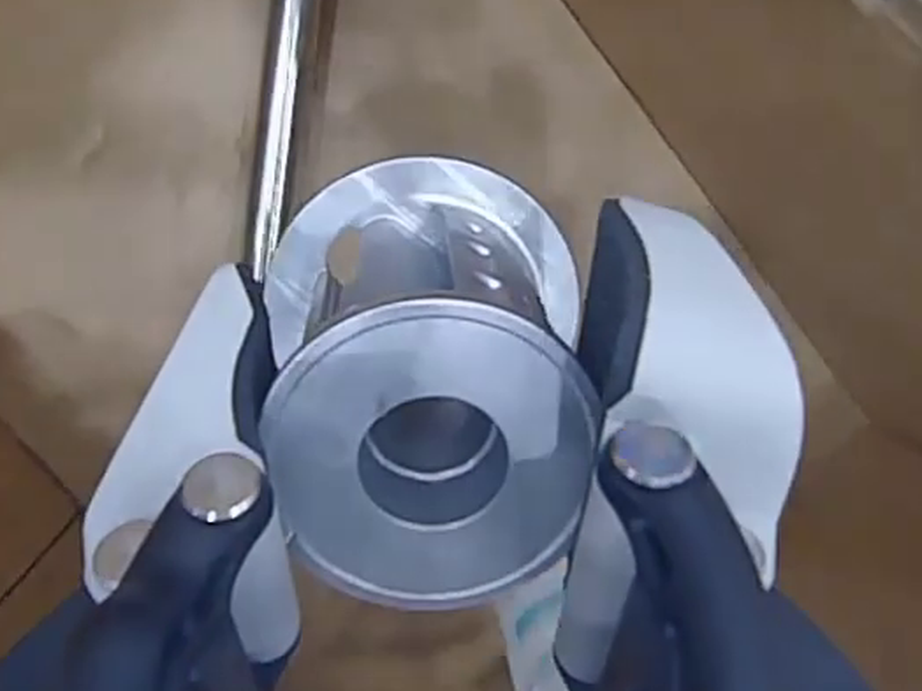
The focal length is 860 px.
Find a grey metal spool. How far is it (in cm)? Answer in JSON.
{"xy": [426, 429], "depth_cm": 10.6}
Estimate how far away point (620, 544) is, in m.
0.086
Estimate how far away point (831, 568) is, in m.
0.234
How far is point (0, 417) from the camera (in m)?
0.262
